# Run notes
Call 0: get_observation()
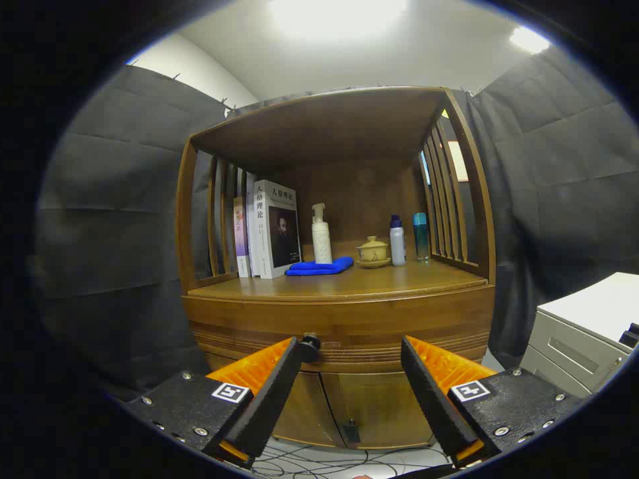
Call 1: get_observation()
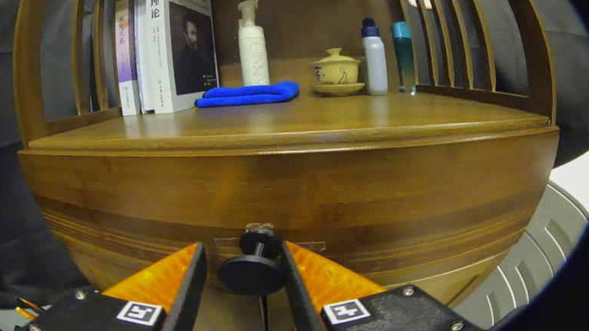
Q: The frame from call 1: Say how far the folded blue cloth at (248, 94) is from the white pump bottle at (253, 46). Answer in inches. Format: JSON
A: {"answer_in": 3.9}
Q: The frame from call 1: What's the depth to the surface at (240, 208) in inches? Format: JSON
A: {"answer_in": 5.9}
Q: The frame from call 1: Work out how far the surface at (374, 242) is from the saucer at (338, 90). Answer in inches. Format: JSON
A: {"answer_in": 10.6}
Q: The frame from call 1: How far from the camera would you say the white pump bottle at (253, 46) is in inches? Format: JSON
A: {"answer_in": 13.6}
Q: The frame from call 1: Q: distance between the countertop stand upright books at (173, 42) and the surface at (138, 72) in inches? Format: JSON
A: {"answer_in": 3.1}
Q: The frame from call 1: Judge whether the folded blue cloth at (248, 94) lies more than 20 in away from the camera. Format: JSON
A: {"answer": false}
